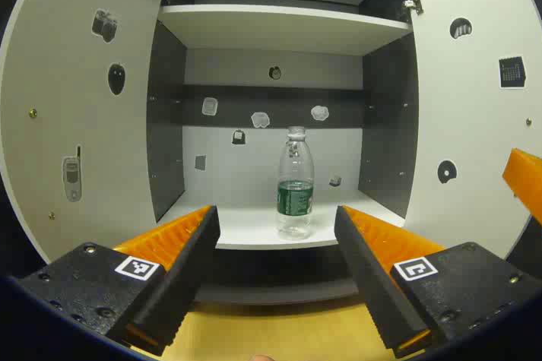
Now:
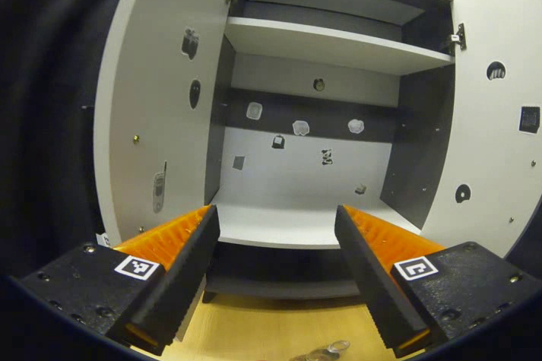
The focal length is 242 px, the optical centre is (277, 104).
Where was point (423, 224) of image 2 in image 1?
[406, 213]
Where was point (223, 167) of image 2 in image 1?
[184, 168]
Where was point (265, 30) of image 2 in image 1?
[202, 15]
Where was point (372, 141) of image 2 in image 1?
[339, 128]
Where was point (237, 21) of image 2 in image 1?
[173, 9]
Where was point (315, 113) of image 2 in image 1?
[274, 103]
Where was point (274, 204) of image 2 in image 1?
[242, 204]
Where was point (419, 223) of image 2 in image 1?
[402, 212]
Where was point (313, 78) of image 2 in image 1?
[268, 67]
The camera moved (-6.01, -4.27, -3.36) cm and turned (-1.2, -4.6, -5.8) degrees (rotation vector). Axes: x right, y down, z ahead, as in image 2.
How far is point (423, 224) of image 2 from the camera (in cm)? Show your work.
In image 1: (406, 213)
Lens distortion: too large to triangulate
Depth ≈ 38.3 cm
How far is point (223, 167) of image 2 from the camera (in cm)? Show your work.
In image 1: (184, 168)
Lens distortion: too large to triangulate
Depth ≈ 64.3 cm
